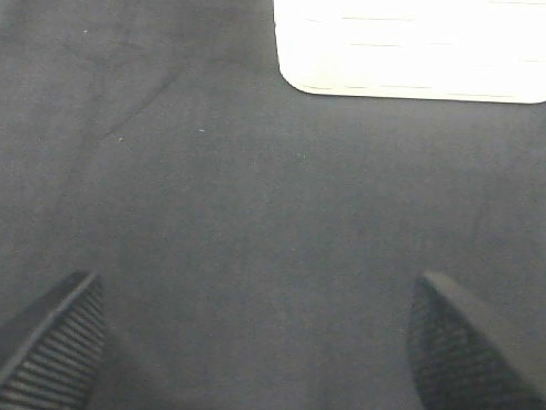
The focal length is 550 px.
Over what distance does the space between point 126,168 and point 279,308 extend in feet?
0.495

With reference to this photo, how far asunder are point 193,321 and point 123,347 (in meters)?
0.043

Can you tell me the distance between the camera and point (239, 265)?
360mm

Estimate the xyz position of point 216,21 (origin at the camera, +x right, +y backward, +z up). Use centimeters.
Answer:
(-5.0, -47.7, 16.2)

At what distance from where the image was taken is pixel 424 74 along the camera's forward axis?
405mm

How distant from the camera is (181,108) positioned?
425 mm

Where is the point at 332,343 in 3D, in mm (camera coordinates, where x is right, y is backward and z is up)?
(36, -337, -82)

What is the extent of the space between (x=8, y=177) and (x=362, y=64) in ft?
0.880

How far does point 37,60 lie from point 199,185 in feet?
0.617

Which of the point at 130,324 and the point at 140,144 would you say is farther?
the point at 140,144

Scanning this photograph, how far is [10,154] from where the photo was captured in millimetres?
400

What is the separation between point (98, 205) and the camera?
380mm

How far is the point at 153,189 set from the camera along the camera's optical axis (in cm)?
38.8

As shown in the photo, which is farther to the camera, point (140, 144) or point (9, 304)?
point (140, 144)

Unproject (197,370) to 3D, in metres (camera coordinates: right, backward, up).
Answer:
(-0.044, -0.327, -0.096)

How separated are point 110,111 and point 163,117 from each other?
42mm

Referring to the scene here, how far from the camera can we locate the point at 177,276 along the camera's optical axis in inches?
14.00

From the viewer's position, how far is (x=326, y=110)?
16.79 inches

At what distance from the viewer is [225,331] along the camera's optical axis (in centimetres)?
33.9

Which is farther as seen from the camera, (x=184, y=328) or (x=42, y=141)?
(x=42, y=141)

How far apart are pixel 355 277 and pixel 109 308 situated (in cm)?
15.5
